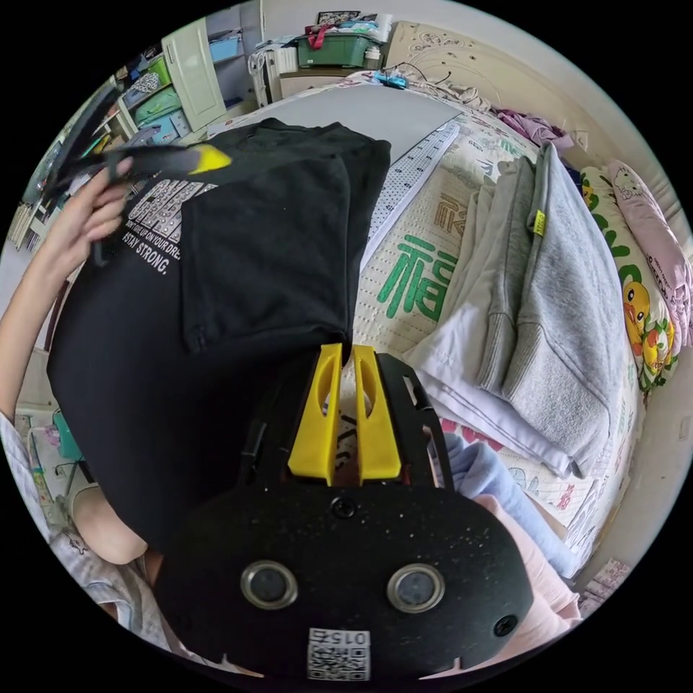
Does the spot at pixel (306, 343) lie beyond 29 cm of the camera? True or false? False
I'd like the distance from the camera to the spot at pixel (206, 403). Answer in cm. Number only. 15.4
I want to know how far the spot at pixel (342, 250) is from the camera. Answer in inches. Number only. 6.8
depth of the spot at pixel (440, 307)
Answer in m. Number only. 0.189
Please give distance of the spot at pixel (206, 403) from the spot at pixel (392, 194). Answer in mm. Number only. 321
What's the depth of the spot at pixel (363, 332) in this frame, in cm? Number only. 18.2
